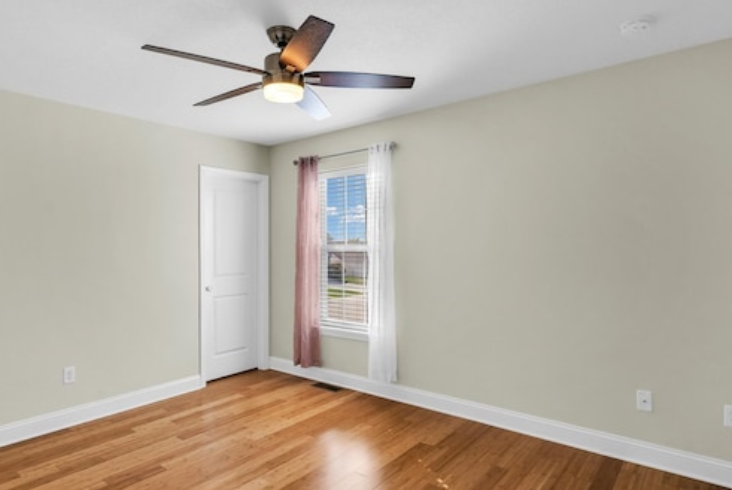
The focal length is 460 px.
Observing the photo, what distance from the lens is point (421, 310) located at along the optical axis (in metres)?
3.94

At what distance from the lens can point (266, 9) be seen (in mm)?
2248

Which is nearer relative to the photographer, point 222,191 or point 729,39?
point 729,39

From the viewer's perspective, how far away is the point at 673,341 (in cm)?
285

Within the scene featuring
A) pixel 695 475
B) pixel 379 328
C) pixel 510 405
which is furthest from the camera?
pixel 379 328

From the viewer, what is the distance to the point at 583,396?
10.3ft

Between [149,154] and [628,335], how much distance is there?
158 inches

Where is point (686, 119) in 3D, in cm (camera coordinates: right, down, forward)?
(188, -73, 287)

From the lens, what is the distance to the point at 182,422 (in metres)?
3.48

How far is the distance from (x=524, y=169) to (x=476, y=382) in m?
1.67

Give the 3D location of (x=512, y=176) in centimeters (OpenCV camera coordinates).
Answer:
(107, -50, 350)

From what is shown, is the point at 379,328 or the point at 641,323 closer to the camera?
the point at 641,323

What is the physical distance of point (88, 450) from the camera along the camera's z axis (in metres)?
2.97

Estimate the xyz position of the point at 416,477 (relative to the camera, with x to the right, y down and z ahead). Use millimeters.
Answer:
(299, 1394, 2691)

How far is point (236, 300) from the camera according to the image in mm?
4899

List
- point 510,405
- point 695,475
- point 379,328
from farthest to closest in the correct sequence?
point 379,328, point 510,405, point 695,475

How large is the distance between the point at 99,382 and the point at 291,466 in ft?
6.35

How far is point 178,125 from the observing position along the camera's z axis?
4.23 m

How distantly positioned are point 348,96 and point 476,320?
201 cm

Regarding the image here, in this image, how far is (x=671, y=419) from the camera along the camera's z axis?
9.32ft

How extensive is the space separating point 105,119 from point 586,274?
3888 mm

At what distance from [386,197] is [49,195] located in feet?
8.84
